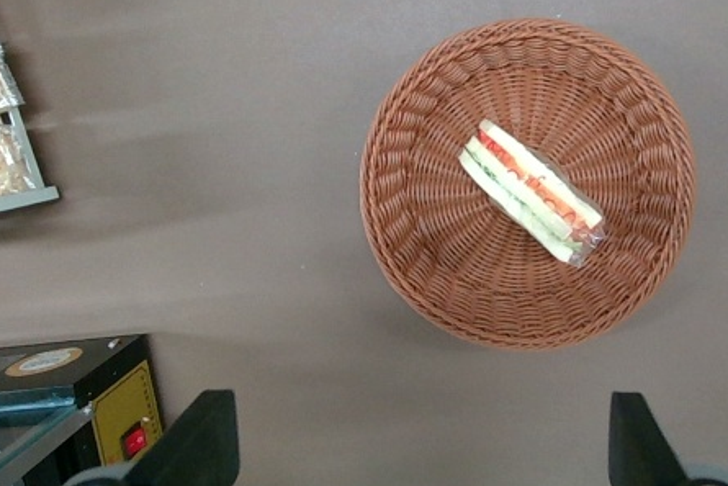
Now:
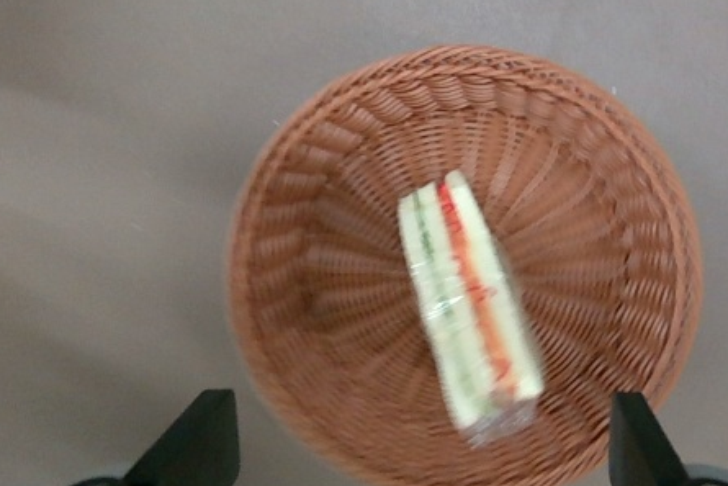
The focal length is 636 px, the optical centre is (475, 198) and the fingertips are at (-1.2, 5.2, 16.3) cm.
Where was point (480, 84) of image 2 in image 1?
[470, 57]
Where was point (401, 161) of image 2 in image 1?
[446, 134]
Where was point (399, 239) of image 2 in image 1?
[471, 181]
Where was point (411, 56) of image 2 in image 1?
[419, 62]
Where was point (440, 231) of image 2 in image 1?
[493, 160]
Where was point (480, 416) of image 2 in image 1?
[572, 249]
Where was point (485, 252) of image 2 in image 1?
[527, 156]
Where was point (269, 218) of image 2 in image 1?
[384, 211]
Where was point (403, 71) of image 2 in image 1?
[418, 74]
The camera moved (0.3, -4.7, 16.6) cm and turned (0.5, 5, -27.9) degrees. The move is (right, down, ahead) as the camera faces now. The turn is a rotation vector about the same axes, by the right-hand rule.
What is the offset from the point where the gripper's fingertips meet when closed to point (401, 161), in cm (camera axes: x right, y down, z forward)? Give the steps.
Same point in image 1: (446, 134)
Lens distortion: small
Without the rotation = (446, 134) rotated by (-0.5, -5, 27.9) degrees = (425, 120)
Parallax in y = 120 - 161 = -41 px
Pixels from centre = 120 - 198 = -78 px
Depth = (focal length × move down - pixels from centre × move ahead) / parallax = (636 × (-4.7) - (-78) × 16.6) / (-41) = (-2989.2 - (-1294.8)) / (-41) = -1694.4 / (-41) = 41.3 cm
Right of the camera = (x - centre x) × depth / focal length = (401 - 475) × 41.3 / 636 = -4.8 cm
Down from the camera = (y - centre y) × depth / focal length = (161 - 198) × 41.3 / 636 = -2.4 cm
Offset = (right, down, depth) - fingertips = (-4.8, -2.4, 41.3) - (-1.2, 5.2, 16.3) = (-3.6, -7.6, 25.0) cm
Would the fingertips close on that exact spot? no
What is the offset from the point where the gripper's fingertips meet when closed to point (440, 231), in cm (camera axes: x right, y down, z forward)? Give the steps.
Same point in image 1: (493, 160)
Lens distortion: small
Without the rotation = (493, 160) rotated by (-0.5, -5, 27.9) degrees = (454, 165)
Parallax in y = 165 - 231 = -66 px
Pixels from centre = 165 - 198 = -33 px
Depth = (focal length × move down - pixels from centre × move ahead) / parallax = (636 × (-4.7) - (-33) × 16.6) / (-66) = (-2989.2 - (-547.8)) / (-66) = -2441.4 / (-66) = 37.0 cm
Right of the camera = (x - centre x) × depth / focal length = (440 - 475) × 37.0 / 636 = -2.0 cm
Down from the camera = (y - centre y) × depth / focal length = (231 - 198) × 37.0 / 636 = 1.9 cm
Offset = (right, down, depth) - fingertips = (-2.0, 1.9, 37.0) - (-1.2, 5.2, 16.3) = (-0.8, -3.3, 20.7) cm
Would the fingertips close on that exact spot? no
